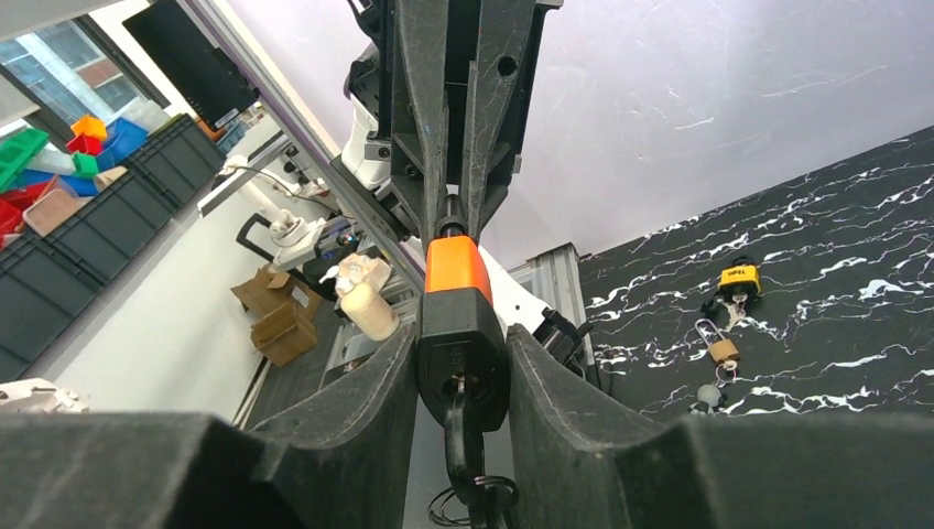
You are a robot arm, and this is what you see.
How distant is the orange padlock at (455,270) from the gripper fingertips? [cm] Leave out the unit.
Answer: 2.3
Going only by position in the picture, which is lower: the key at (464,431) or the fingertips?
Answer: the key at (464,431)
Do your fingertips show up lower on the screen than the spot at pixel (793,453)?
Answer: no
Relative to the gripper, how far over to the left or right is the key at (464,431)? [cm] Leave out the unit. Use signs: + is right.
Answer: 0.6
